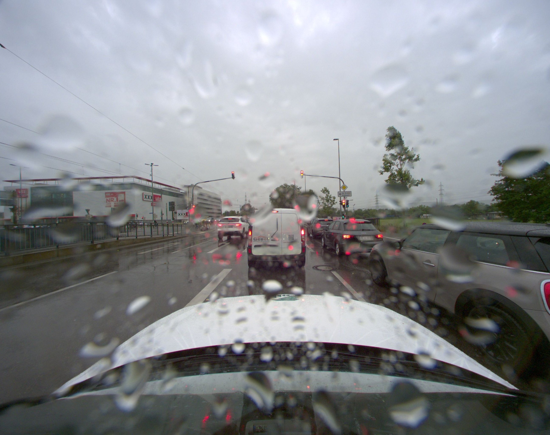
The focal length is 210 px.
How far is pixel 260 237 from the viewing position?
588cm

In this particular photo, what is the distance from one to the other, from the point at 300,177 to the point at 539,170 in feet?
102

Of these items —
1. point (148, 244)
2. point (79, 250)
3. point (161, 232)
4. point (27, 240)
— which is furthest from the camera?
point (161, 232)

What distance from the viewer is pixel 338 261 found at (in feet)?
23.7

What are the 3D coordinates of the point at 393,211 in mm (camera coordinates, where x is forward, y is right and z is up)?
(21284, 11879, 547)

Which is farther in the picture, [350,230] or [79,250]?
[79,250]

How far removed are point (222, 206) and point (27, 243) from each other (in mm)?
8873

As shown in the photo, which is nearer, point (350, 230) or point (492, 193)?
point (350, 230)

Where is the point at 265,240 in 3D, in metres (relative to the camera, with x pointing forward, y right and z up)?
(5.87, -0.39, -0.69)

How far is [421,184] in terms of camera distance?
50.0ft

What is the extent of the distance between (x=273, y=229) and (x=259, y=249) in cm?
68

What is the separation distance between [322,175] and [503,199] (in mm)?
29682

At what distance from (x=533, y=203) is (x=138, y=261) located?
1783 inches

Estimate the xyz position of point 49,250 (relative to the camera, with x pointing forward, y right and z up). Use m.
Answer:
(7.44, -8.28, -1.23)

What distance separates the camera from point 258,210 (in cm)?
601

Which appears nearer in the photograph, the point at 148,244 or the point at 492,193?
the point at 148,244

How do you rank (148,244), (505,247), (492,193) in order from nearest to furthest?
(505,247) → (148,244) → (492,193)

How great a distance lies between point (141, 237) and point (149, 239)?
1.13m

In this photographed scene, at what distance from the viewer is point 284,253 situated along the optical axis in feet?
19.2

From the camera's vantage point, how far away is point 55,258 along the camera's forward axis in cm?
750

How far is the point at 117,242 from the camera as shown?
10.6 m

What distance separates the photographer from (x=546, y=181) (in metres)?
27.1

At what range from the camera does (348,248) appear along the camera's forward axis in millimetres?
7266
